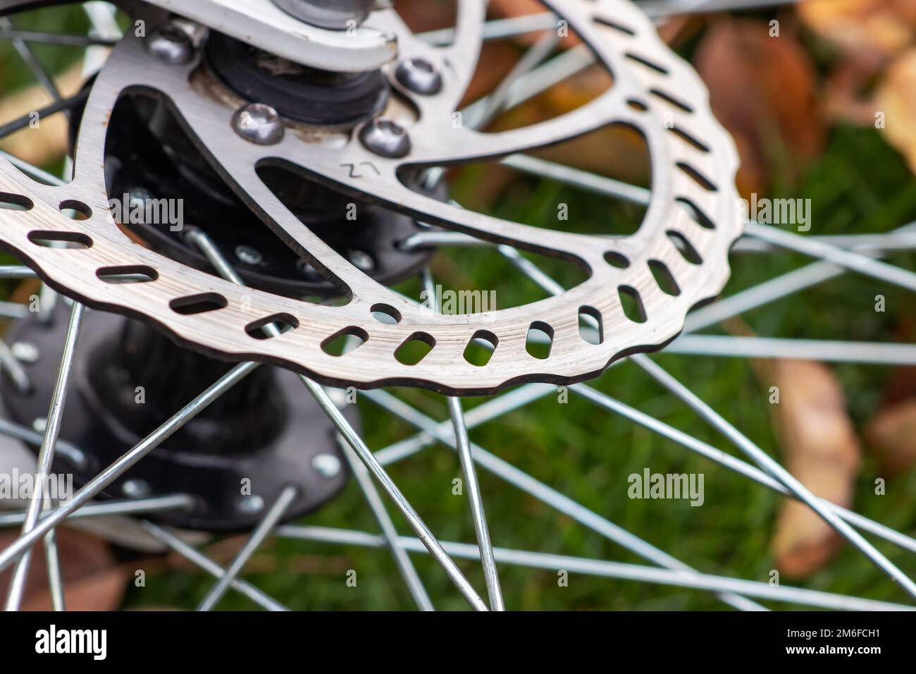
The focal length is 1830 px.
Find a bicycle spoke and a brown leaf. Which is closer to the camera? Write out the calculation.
Bicycle spoke: at (611, 571), depth ≈ 37.9 cm
Brown leaf: at (812, 461), depth ≈ 45.6 cm
Depths: 37.9 < 45.6
Closer to the camera: bicycle spoke
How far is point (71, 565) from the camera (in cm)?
41.9
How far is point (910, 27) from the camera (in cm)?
49.1
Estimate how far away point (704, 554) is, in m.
0.460
